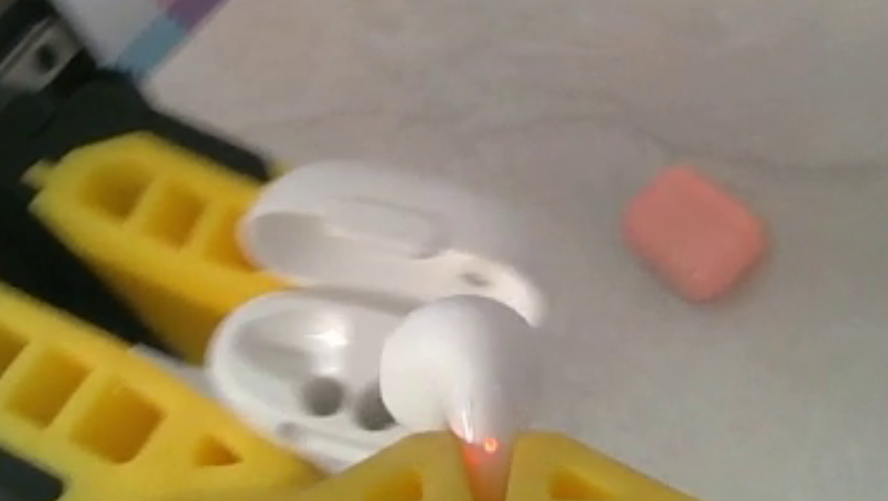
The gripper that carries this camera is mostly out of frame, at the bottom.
Your fingertips get to the earbud if you move the hand 0.3 cm to the left, 1.0 cm up and 0.6 cm forward.
I need to move sideways to line up with the lid at (360, 227), and the move is 1.7 cm to the left.
Depth-wise, along the approach, the lid at (360, 227) lies in front of the fingers by 4.6 cm.
